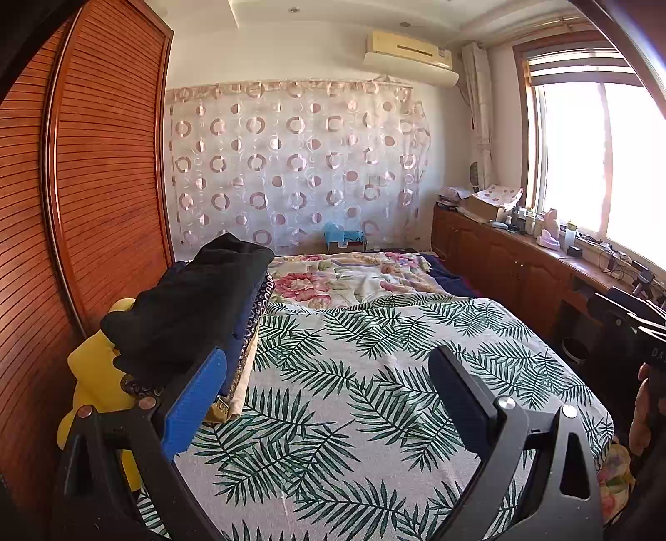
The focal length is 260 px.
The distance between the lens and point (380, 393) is 30.9 centimetres.
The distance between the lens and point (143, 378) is 22.3 centimetres.
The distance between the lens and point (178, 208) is 183.3 centimetres.
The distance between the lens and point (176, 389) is 7.4 centimetres.
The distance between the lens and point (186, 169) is 171.5 centimetres.
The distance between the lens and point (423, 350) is 38.7 centimetres.
